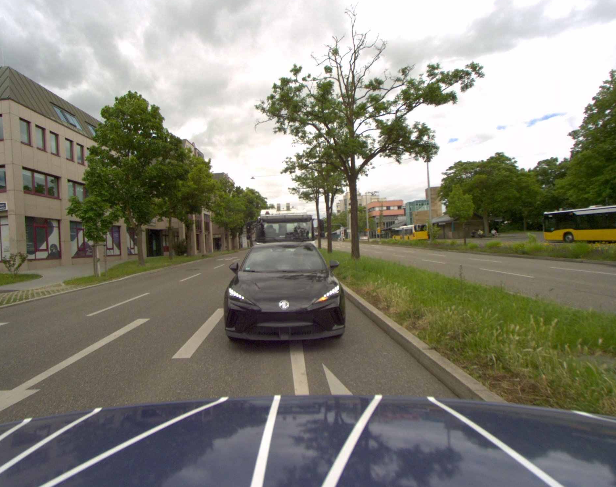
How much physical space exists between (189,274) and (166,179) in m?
7.42

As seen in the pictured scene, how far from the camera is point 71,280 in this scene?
1476 centimetres

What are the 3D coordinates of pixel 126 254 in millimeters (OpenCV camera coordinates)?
(-18664, 1104, 28595)

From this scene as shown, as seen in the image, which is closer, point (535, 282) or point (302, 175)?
point (535, 282)

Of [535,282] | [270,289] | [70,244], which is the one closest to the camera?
[270,289]

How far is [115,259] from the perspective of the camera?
90.1 feet

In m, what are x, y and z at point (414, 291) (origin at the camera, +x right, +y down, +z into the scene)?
(2.35, 1.09, 7.08)

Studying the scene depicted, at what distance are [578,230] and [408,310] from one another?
2973 centimetres

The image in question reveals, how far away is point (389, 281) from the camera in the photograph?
8.53 meters

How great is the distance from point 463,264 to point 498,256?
21.8 feet

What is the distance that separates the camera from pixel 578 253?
54.9ft

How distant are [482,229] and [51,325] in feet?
200

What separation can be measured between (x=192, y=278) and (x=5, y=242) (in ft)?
48.5

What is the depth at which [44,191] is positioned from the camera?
2253cm

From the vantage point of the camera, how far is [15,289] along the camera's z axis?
12.2 metres

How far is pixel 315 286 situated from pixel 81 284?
513 inches

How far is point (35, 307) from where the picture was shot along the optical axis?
7.73 meters

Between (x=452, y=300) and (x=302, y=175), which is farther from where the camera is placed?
(x=302, y=175)

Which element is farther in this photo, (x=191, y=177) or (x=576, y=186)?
(x=576, y=186)

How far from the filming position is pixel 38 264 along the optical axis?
19.0 metres

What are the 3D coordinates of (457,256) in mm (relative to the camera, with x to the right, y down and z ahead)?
(10921, 971, 23551)

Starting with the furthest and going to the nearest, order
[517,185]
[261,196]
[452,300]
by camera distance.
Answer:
1. [261,196]
2. [517,185]
3. [452,300]

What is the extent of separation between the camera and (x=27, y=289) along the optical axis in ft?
39.9
